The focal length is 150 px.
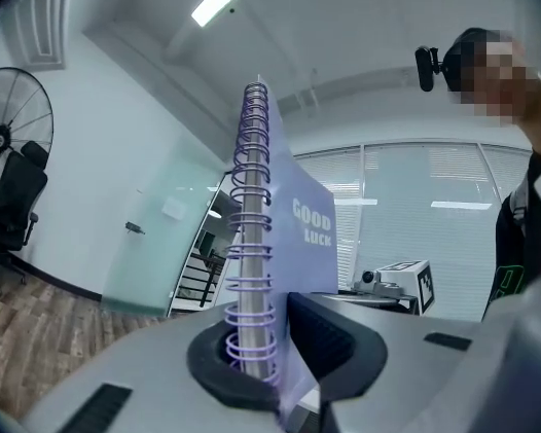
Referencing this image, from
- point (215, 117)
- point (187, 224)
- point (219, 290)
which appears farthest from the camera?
point (215, 117)

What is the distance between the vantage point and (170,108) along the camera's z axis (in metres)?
1.766

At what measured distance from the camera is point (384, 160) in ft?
3.349

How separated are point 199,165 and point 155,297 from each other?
1.891 metres

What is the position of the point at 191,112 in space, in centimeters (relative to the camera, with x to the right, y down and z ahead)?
(-125.8, -162.6, 203.5)

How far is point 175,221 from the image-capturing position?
1863 mm

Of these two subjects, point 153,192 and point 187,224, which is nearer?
point 153,192

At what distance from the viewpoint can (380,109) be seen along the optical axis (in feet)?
4.073

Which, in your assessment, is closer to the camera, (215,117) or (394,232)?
(394,232)

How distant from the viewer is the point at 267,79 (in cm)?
183.9

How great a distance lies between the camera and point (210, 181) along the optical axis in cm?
222.4

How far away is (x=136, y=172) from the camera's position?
151.6 centimetres

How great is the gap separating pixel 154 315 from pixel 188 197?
1.630 m

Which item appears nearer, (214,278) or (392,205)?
(392,205)

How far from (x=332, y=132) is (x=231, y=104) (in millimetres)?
2022

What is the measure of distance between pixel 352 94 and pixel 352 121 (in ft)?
2.331

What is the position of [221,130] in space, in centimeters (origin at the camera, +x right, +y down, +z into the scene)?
(-88.2, -153.3, 249.3)

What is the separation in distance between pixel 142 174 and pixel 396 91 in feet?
10.672

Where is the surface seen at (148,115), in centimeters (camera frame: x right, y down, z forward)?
(-163.3, -131.8, 154.3)

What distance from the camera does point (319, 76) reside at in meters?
1.533

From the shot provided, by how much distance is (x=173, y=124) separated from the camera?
1796mm

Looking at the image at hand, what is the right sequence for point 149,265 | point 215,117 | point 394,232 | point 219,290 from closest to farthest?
point 394,232 < point 219,290 < point 149,265 < point 215,117

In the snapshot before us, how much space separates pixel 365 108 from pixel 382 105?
192mm
